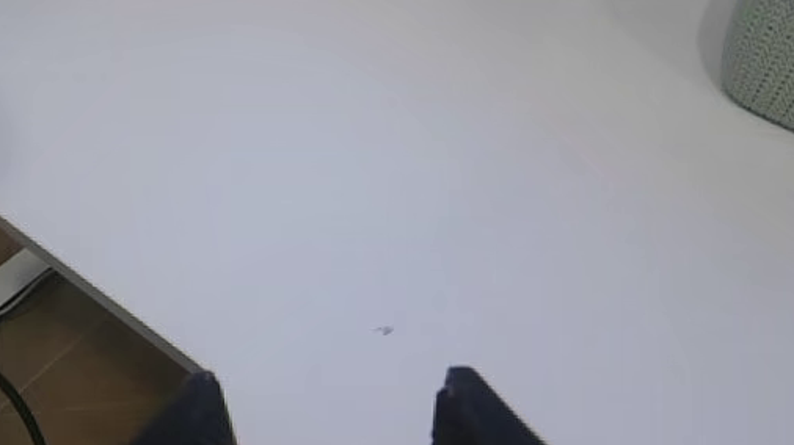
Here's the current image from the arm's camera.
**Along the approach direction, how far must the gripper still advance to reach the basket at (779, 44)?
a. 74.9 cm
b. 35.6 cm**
b

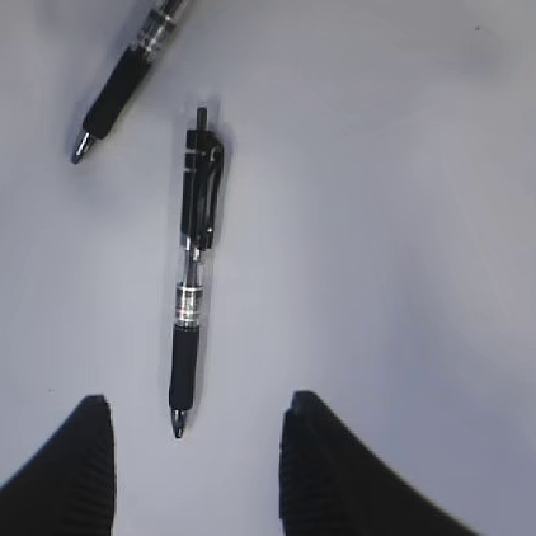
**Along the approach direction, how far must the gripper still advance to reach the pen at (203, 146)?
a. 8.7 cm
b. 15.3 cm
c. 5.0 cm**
b

